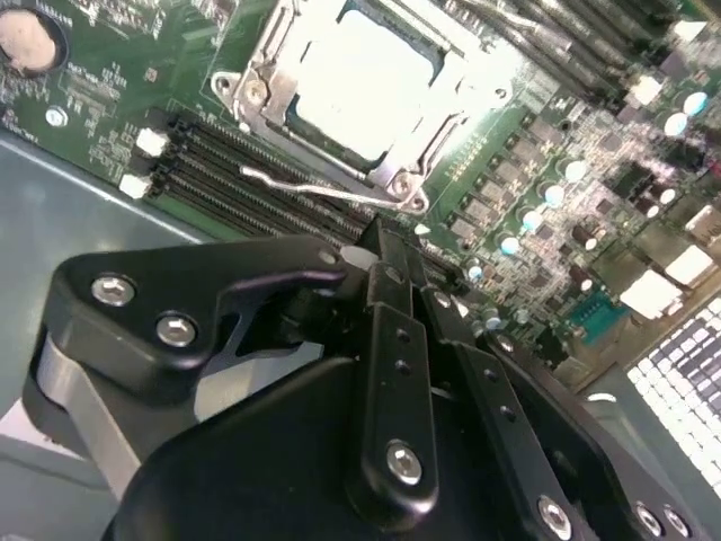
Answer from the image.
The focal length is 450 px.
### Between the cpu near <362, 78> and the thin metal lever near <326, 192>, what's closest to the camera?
cpu

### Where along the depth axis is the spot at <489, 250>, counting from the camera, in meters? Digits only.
0.215

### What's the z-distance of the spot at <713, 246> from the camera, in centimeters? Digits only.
19.4

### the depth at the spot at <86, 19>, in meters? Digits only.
0.164

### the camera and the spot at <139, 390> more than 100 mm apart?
no

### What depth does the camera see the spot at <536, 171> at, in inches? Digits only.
7.7

